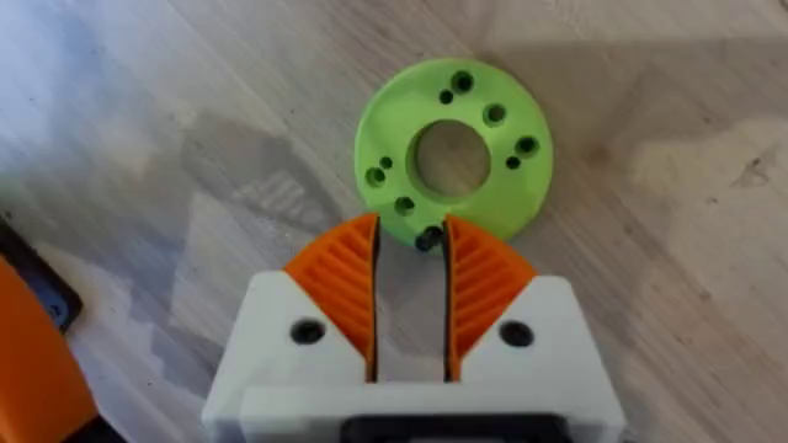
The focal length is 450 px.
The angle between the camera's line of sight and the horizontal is 71 degrees.
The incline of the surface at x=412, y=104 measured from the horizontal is 1 degree.
